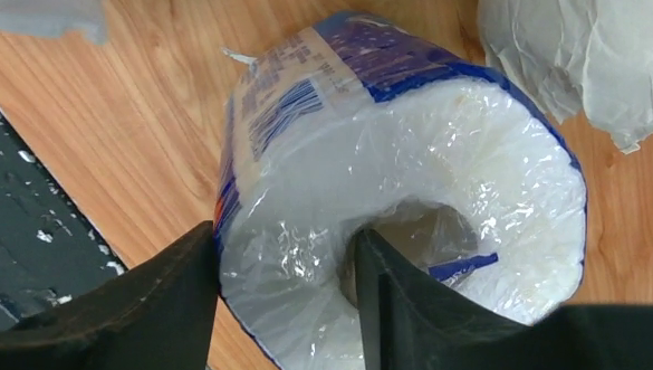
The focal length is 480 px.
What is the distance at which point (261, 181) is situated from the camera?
116 mm

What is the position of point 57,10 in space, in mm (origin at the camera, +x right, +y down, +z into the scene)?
(-58, -37, 99)

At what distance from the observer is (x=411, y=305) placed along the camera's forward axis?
0.08m

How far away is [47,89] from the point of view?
198 millimetres

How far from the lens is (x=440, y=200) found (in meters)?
0.13

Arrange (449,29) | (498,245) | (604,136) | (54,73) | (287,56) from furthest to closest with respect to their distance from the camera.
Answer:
(604,136) → (449,29) → (54,73) → (287,56) → (498,245)

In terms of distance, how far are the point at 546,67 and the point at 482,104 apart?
0.168 ft

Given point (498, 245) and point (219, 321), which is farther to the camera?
point (219, 321)

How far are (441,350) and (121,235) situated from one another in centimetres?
21.7

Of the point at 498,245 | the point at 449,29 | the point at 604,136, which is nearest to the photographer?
the point at 498,245

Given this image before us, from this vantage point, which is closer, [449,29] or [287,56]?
[287,56]

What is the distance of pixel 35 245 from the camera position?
23.0 centimetres

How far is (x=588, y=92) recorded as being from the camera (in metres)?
0.14

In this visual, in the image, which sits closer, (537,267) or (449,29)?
(537,267)

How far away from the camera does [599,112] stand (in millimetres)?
145

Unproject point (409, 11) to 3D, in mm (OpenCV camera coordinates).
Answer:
(36, -77, 212)

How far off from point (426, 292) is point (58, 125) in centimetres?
18.5

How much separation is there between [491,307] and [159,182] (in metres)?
0.16

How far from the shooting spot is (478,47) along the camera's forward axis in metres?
0.23

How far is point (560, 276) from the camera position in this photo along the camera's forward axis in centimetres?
14.4

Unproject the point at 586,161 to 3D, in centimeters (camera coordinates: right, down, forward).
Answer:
(14.3, -1.3, 26.9)

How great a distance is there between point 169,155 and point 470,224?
0.485ft

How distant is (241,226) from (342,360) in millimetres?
54
